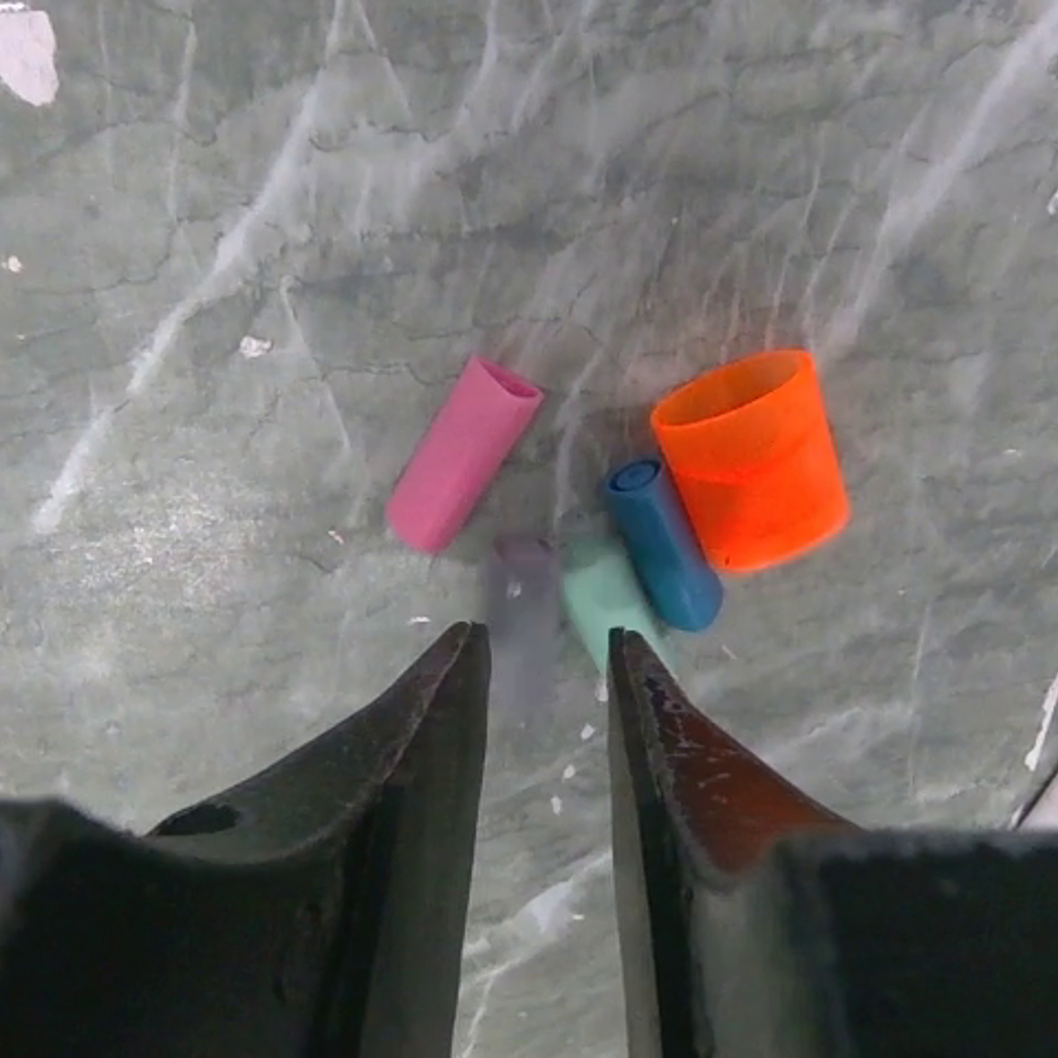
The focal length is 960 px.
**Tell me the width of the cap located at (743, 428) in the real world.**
The real-world width of the cap located at (743, 428) is close to 2.6 centimeters.

